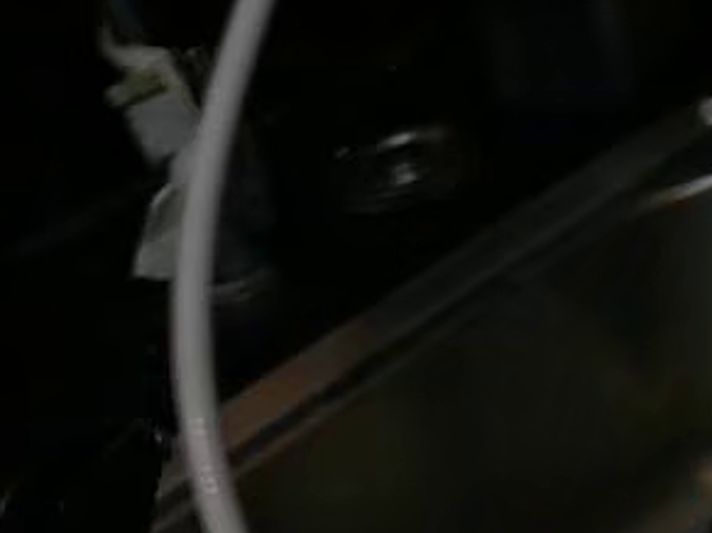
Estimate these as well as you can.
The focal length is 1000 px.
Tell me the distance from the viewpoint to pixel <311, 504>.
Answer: 0.405 metres.
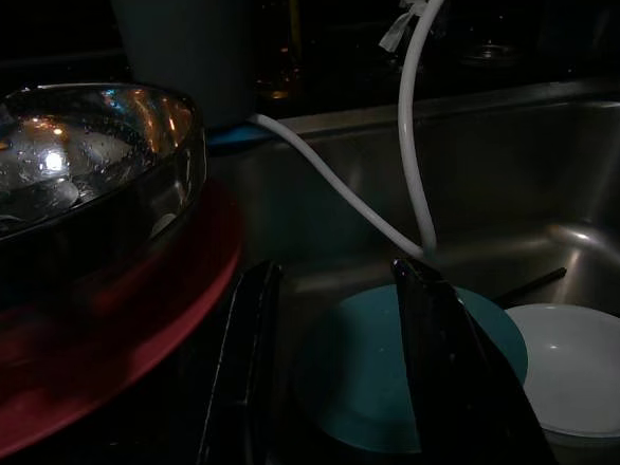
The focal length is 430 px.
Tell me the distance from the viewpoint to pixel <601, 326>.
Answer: 0.404 metres.
